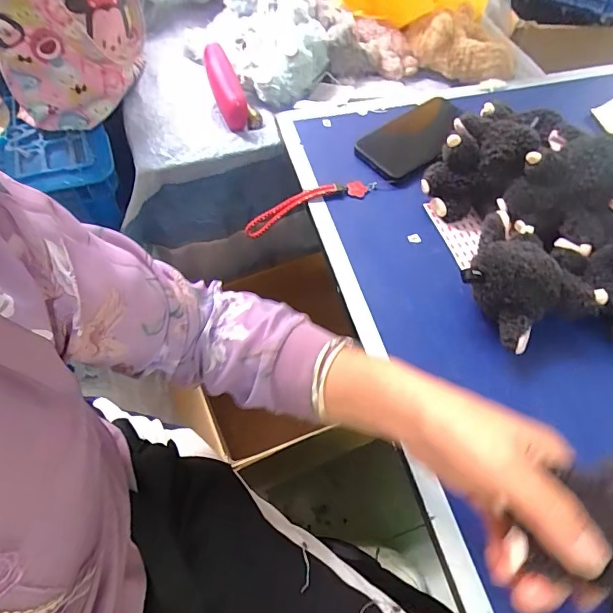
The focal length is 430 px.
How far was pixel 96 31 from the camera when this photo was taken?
52.7cm

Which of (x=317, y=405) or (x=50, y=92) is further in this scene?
(x=50, y=92)

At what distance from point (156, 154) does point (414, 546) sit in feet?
2.53

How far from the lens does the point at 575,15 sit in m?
1.19

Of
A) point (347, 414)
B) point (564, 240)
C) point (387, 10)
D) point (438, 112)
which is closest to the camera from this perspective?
point (347, 414)

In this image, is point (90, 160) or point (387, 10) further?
point (387, 10)

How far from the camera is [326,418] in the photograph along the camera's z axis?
33.7 centimetres

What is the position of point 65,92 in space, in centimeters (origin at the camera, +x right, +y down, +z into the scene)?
(-29.3, -26.1, 52.2)

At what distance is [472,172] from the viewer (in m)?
0.46

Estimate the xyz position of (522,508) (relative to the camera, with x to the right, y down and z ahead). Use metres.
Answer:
(0.112, 0.104, 0.222)

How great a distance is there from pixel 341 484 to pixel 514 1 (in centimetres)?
137.6

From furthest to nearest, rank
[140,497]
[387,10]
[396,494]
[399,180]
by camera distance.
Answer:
[396,494], [387,10], [399,180], [140,497]

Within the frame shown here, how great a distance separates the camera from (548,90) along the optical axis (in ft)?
2.04

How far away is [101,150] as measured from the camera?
554mm

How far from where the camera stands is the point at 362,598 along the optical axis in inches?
15.37

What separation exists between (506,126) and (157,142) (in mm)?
418

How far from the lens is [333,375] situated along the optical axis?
32.2 cm

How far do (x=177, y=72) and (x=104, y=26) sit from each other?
0.385 ft

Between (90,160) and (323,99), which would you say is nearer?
(90,160)

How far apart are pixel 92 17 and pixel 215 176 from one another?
226 millimetres

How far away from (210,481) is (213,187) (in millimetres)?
382

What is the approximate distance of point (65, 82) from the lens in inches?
20.28

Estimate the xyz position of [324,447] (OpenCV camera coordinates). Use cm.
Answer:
(2.6, 20.8, 63.3)
